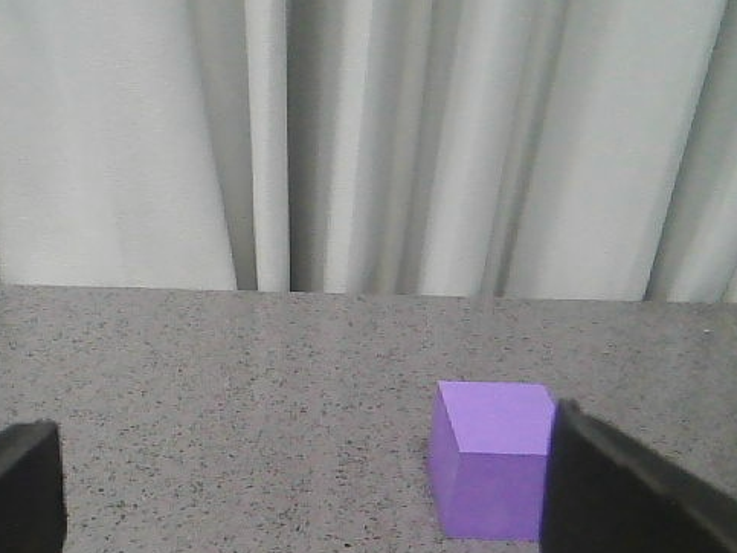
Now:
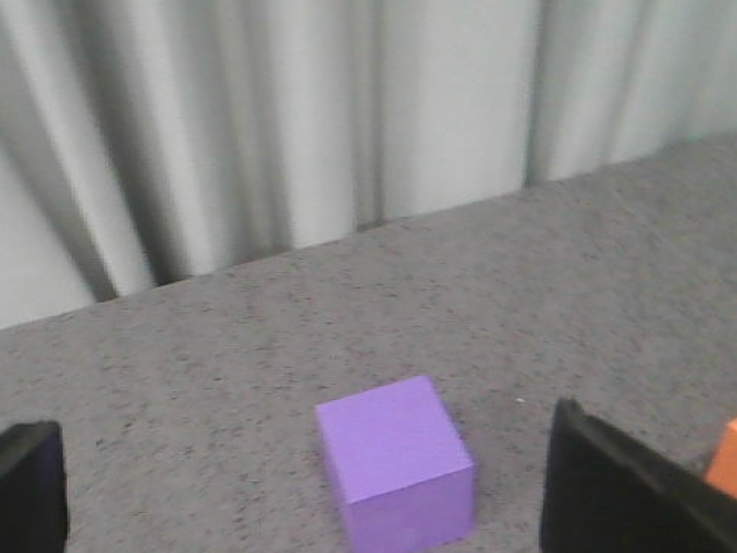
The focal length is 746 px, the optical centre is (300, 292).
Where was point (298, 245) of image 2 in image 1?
[424, 293]
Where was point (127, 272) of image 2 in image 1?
[272, 273]
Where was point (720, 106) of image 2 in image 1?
out of view
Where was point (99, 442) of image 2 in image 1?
[226, 384]
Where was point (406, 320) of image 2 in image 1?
[518, 368]
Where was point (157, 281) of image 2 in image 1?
[294, 290]
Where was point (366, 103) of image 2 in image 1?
[520, 186]
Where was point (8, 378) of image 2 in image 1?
[155, 321]
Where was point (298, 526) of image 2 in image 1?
[393, 489]
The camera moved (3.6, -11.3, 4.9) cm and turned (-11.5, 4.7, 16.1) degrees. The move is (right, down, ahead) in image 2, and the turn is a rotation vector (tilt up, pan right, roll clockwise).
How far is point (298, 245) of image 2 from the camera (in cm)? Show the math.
In image 1: (424, 293)
Lens distortion: small
Without the rotation = (424, 293) rotated by (11.5, -4.7, -16.1) degrees = (339, 117)
Disparity in y = 117 - 245 = -128 px
Pixels from centre = 117 - 292 = -175 px
Depth = (focal length × move down - pixels from centre × move ahead) / disparity = (746 × (-11.3) - (-175) × 4.9) / (-128) = (-8429.8 - (-857.5)) / (-128) = -7572.3 / (-128) = 59.2 cm
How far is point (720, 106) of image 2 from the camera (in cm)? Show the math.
In image 1: out of view, so can't triangulate
Estimated depth ≈ 64.4 cm
